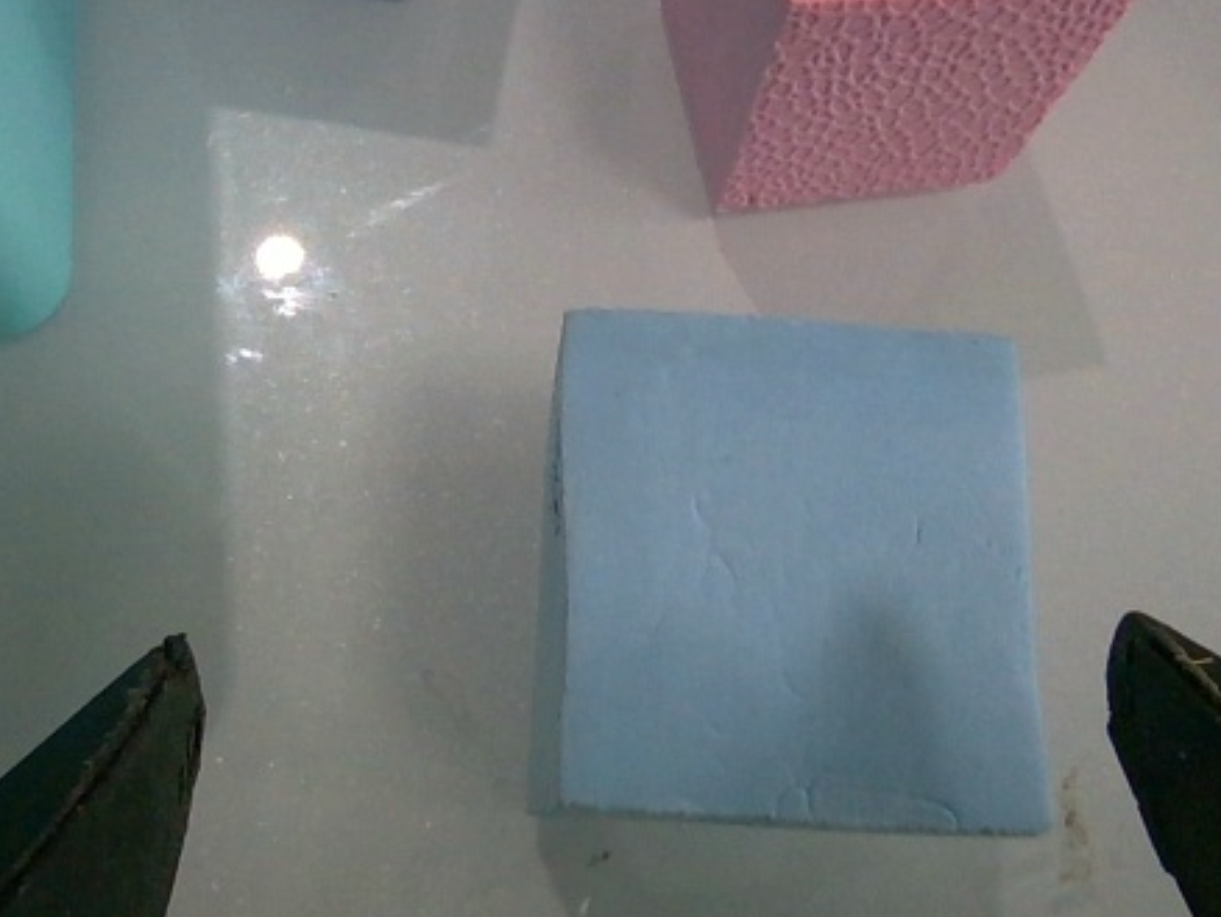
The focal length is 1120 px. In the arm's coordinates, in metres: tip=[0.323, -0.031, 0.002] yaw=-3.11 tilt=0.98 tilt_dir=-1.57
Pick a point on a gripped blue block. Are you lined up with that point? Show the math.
Gripped blue block: pixel (787, 625)
Where the gripper would land if it went straight down: (590, 678)
Error right in the image ≈ 0.023 m
Error up in the image ≈ 0.006 m
Image right, in the arm's axes = (cos(yaw), sin(yaw)) = (cos(-3.11), sin(-3.11)) = (-1.000, -0.032)
Image up, in the arm's axes = (-sin(yaw), cos(yaw)) = (0.032, -1.000)
Move = error right × image right + error up × image up = 0.023 × (-1.000, -0.032) + 0.006 × (0.032, -1.000) = (-0.023, -0.007) m
Goal = tip + move = (0.323, -0.031) + (-0.023, -0.007) = (0.300, -0.038) m
Distance to move = √((-0.023)² + (-0.007)²) = 0.024 m
Lined up (within 0.02 m)? 0.024 ≥ 0.02, so no
